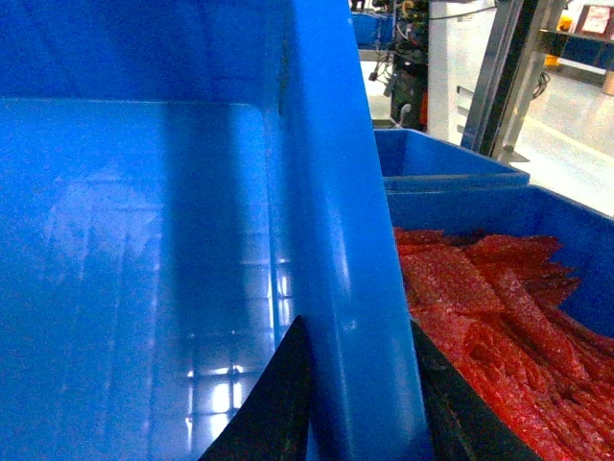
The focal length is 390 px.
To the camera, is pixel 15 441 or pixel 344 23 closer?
pixel 344 23

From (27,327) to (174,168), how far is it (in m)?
0.120

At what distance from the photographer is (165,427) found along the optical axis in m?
0.192

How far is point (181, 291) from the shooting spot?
222 mm

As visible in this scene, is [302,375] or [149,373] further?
[149,373]

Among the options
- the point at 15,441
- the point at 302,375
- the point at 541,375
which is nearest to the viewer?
the point at 302,375

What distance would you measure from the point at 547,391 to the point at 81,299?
14.38 inches

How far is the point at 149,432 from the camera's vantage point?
0.191m

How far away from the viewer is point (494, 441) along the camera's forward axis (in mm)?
65

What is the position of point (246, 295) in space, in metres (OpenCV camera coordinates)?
(-0.039, 0.033, 0.225)

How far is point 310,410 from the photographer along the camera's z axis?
0.253 feet

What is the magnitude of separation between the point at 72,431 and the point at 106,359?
35 mm

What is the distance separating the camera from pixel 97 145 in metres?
0.246

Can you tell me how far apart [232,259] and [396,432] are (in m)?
0.178

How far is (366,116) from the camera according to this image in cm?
8.9

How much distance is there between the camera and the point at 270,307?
0.728 ft

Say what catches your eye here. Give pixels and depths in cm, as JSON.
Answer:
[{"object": "blue crate", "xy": [576, 230], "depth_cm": 49.3}]

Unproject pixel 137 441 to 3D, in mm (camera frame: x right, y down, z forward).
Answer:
(-86, 100, 188)
